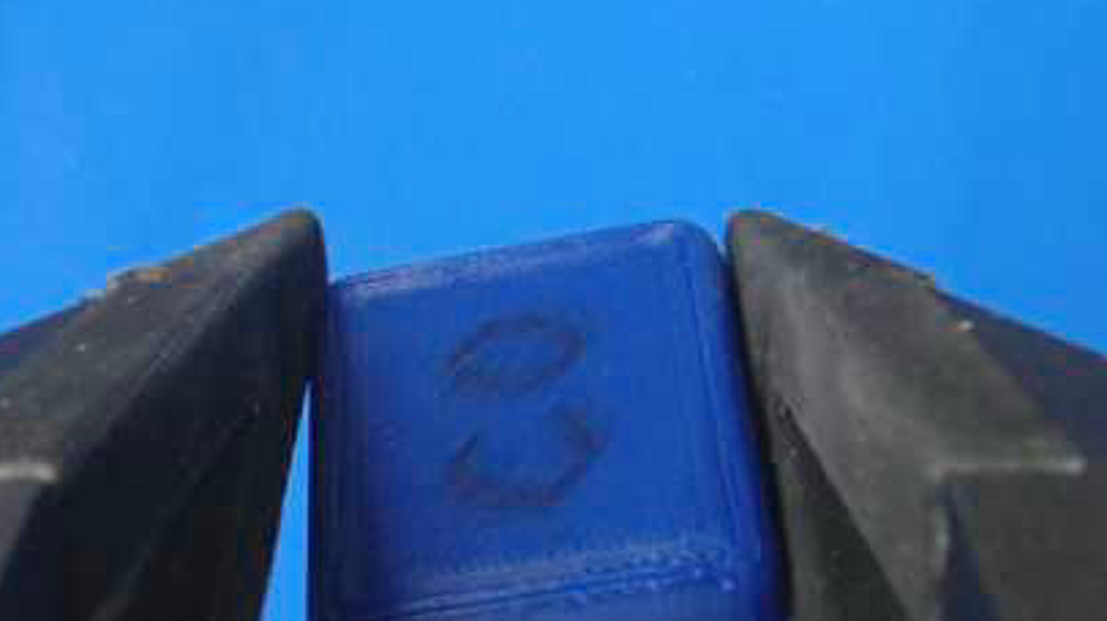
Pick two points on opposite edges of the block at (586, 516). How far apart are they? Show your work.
Physical size ≈ 3.3 cm
Endpoints: (310, 560), (763, 489)
Size in the image = √((763 − 310)² + (560 − 489)²) = 459 px
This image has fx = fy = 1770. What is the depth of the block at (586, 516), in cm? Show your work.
Distance = focal length × physical size / size in the image = 1770 × 3.3 / 459 = 12.7 cm
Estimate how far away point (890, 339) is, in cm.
11.4
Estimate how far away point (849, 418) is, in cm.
11.4
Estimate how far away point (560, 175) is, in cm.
36.7
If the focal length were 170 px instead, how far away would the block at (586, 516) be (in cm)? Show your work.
Distance = focal length × physical size / size in the image = 170 × 3.3 / 459 = 1.2 cm
